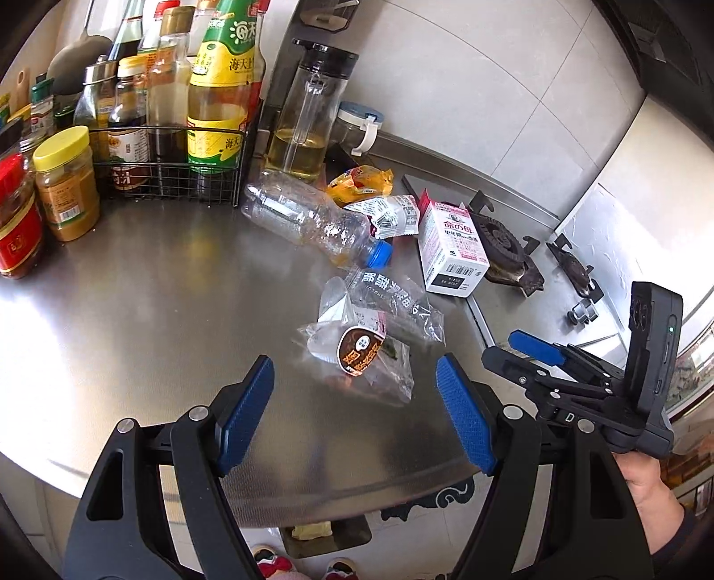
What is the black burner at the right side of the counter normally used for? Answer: It's used for heating pots and pans when cooking.
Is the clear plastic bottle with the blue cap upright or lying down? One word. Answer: Lying
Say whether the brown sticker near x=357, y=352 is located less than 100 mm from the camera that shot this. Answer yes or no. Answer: No.
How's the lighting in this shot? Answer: Bright, with glare on the left
